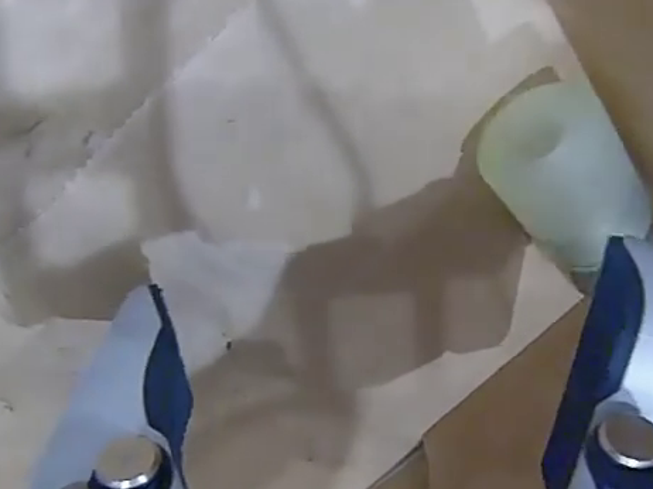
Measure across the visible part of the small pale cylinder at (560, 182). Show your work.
Actual size ≈ 2.5 cm
Endpoints: (515, 216), (619, 138)
Size in the image = sqrt((619 - 515)^2 + (216 - 138)^2) = 130 px
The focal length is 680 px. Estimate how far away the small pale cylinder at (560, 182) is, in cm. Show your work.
Depth = focal length * actual size / size in the image = 680 * 2.5 / 130 = 13.1 cm
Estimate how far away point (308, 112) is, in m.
0.124
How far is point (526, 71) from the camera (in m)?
0.133
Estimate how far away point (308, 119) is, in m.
0.125
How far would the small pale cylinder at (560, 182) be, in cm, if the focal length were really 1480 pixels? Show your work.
Depth = focal length * actual size / size in the image = 1480 * 2.5 / 130 = 28.5 cm
